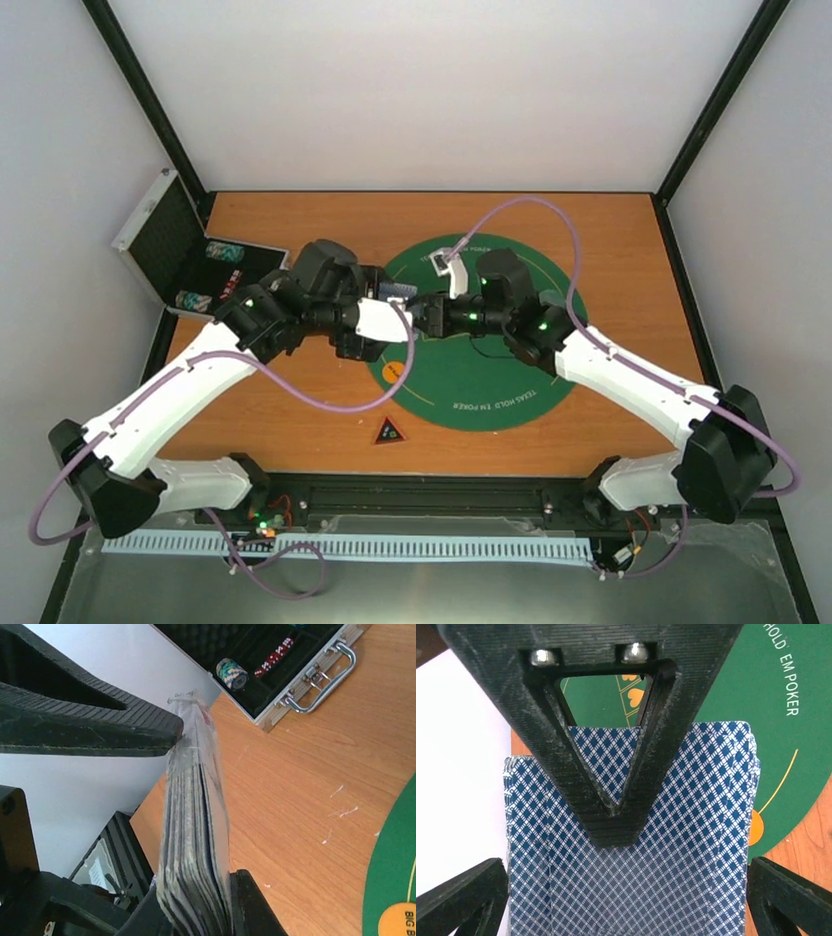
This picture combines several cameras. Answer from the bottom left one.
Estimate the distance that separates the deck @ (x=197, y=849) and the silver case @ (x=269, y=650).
0.546 metres
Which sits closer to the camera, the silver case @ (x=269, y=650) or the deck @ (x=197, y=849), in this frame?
the deck
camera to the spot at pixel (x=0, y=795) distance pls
0.129 metres
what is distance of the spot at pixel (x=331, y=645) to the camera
0.423 metres
